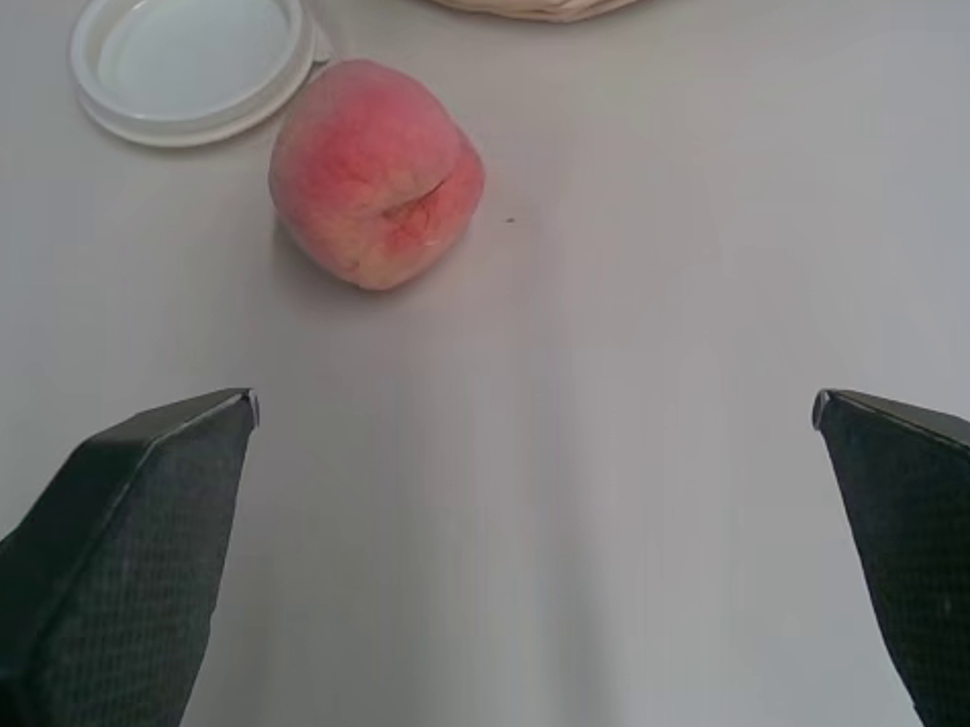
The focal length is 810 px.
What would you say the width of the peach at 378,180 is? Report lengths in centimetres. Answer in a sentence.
It measures about 5.7 cm.
